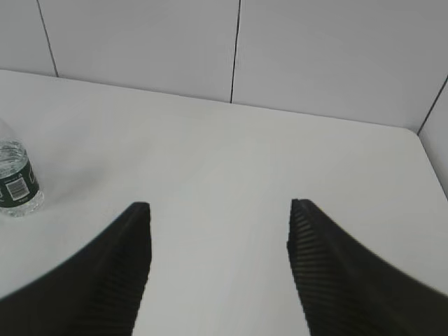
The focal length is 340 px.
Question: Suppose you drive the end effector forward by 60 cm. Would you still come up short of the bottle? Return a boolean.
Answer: False

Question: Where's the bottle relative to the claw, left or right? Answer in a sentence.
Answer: Relative to the end effector, the bottle falls on the left.

